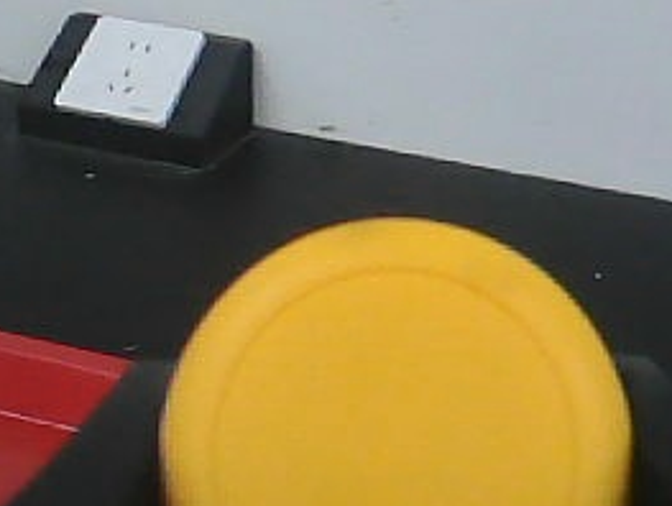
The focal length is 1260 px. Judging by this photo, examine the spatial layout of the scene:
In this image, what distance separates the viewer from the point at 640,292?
2.484 ft

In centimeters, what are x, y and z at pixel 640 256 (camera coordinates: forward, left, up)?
(79.6, -19.2, -0.3)

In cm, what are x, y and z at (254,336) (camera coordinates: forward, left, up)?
(10.4, 0.7, -0.7)

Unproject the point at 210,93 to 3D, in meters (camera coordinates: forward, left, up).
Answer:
(0.896, 0.089, 0.113)

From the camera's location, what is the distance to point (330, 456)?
0.10m

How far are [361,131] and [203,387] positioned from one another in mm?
836

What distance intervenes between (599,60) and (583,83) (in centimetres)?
2.0

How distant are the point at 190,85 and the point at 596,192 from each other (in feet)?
0.97

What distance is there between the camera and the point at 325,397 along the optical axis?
4.00 inches

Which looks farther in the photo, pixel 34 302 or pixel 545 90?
pixel 545 90

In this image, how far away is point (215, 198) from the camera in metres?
0.84

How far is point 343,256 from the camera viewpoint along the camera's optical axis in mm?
107

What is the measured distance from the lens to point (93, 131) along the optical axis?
0.90 meters

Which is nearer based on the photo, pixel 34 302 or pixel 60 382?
pixel 60 382

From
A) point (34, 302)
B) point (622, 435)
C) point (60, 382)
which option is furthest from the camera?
point (34, 302)

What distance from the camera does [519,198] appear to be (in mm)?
863

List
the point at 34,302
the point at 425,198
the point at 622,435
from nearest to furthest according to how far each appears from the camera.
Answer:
the point at 622,435 → the point at 34,302 → the point at 425,198

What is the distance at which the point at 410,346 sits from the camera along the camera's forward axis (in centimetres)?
10.3

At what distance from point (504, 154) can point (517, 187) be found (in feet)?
0.11

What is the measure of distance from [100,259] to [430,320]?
2.225 ft

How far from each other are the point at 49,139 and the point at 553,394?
84.6 cm

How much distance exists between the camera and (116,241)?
785 mm
